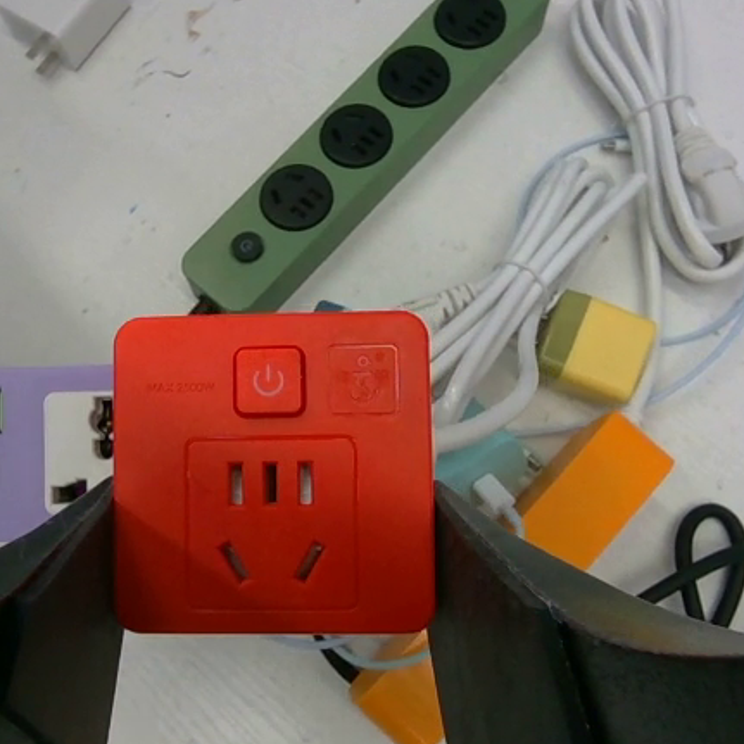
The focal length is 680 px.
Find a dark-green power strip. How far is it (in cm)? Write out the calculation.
Position in the image: (340, 170)
Opposite edges: (333, 106), (403, 173)
Apparent size = √((403 - 333)² + (173 - 106)²) = 97 px
Physical size ≈ 4.9 cm
Distance from the camera = focal length × physical size / apparent size = 680 × 4.9 / 97 = 34.4 cm
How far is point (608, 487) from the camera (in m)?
0.26
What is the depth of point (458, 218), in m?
0.35
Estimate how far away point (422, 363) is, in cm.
12.1
